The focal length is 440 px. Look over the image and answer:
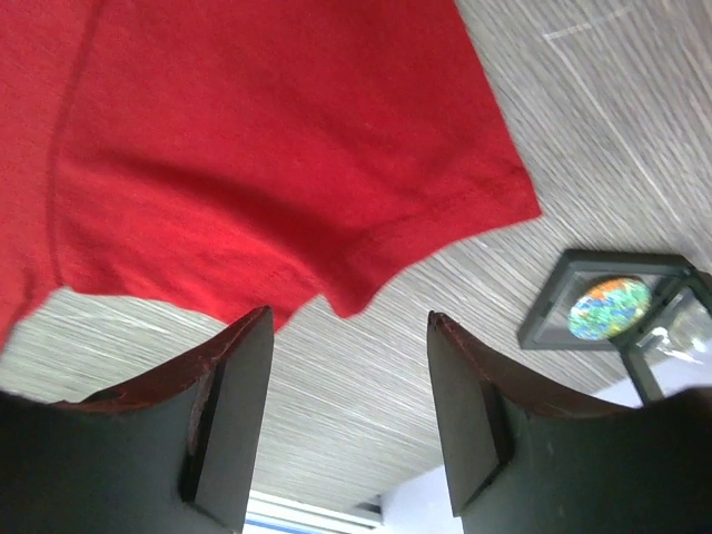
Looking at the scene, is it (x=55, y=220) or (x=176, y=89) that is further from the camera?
(x=55, y=220)

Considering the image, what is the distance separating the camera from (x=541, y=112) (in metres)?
0.166

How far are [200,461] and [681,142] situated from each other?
21.0cm

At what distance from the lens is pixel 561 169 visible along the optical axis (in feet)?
0.603

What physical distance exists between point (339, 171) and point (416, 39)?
2.18 inches

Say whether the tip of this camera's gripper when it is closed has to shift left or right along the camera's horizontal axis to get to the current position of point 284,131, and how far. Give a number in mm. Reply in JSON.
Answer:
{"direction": "left", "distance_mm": 24}

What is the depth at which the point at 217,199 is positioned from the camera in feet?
0.583

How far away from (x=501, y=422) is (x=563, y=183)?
146 millimetres

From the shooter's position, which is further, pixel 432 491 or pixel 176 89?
pixel 432 491

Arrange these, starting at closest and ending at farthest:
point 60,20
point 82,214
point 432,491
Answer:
1. point 60,20
2. point 82,214
3. point 432,491

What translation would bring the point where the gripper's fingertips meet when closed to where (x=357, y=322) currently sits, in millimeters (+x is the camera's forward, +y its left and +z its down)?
(91, -3, 13)

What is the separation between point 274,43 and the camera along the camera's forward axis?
14.0 centimetres

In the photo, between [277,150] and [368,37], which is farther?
[277,150]

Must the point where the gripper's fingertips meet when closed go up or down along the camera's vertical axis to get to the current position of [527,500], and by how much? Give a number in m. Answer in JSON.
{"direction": "down", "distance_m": 0.018}

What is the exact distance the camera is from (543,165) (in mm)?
182

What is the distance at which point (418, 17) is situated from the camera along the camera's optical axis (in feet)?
0.457

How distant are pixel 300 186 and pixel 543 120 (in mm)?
99

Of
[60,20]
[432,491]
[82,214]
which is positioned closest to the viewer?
[60,20]

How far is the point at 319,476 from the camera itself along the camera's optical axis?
37.6cm

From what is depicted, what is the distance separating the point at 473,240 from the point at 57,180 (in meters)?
0.177

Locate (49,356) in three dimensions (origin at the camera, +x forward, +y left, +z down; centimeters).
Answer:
(24.2, 17.3, 5.1)

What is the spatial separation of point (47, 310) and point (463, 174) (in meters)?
0.213

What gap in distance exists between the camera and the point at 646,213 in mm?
203

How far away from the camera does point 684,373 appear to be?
30.7 cm

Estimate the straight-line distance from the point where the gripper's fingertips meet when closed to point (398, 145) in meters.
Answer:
0.070

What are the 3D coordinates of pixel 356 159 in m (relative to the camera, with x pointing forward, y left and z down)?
(0.172, 0.000, -0.042)

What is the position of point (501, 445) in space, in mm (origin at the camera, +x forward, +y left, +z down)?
(73, -24, 30)
